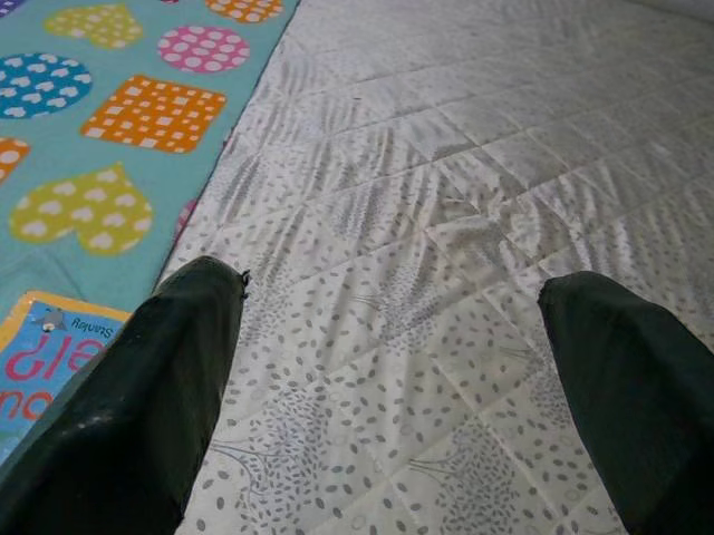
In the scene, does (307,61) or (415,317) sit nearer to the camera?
(415,317)

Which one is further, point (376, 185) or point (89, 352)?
point (376, 185)

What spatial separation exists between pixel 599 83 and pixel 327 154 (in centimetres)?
59.4

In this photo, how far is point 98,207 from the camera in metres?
0.46

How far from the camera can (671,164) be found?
722mm

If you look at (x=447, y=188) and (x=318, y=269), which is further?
(x=447, y=188)

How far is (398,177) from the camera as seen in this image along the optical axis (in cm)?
57.5

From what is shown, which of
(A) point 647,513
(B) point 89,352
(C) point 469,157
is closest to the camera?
(A) point 647,513

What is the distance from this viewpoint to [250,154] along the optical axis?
0.55 metres

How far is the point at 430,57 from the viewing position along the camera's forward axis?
30.77 inches

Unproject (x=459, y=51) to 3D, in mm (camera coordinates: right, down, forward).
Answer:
(181, -386, 816)

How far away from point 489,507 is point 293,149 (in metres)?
0.44

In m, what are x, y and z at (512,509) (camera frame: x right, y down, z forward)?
(0.121, 0.192, 0.357)

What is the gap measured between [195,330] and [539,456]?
393mm

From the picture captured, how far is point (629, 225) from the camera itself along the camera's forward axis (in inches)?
23.79

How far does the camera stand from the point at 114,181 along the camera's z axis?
19.19 inches

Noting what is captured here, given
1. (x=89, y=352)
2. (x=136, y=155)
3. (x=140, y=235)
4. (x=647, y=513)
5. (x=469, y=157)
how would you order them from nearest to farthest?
(x=647, y=513), (x=89, y=352), (x=140, y=235), (x=136, y=155), (x=469, y=157)

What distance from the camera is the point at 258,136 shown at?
22.59 inches

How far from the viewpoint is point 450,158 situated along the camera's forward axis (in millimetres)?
619

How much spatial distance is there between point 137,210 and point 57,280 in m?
0.10

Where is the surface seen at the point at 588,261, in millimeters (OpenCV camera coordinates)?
(276, -5, 546)

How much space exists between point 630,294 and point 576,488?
1.208 ft

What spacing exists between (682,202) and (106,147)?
77.3 centimetres
